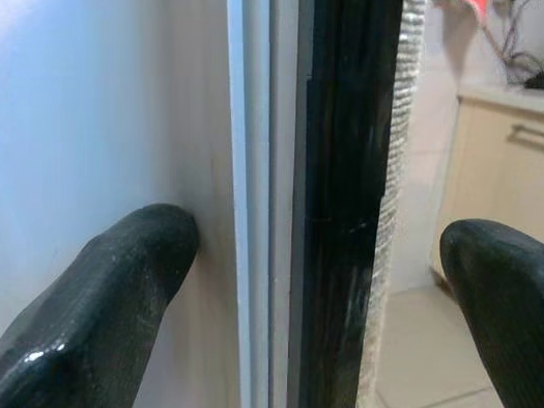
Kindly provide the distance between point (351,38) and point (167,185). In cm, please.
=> Just about 5.4 cm.
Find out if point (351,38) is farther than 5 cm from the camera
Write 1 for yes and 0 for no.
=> 1
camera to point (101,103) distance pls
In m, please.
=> It's about 0.088 m away.
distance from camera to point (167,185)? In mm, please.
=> Roughly 99 mm.
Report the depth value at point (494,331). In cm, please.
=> It's roughly 7.8 cm from the lens.
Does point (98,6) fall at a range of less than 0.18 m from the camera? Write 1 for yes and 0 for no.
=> 1
